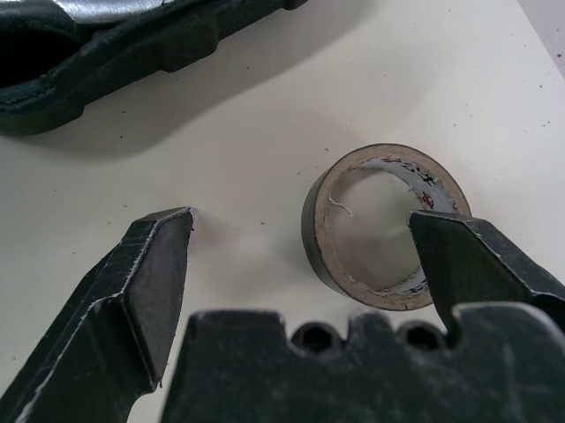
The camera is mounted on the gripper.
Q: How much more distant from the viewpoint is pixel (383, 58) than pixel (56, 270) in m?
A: 0.028 m
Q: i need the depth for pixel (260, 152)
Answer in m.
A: 0.114 m
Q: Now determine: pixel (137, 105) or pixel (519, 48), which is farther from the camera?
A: pixel (519, 48)
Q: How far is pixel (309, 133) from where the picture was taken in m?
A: 0.118 m
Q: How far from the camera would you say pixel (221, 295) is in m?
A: 0.108 m
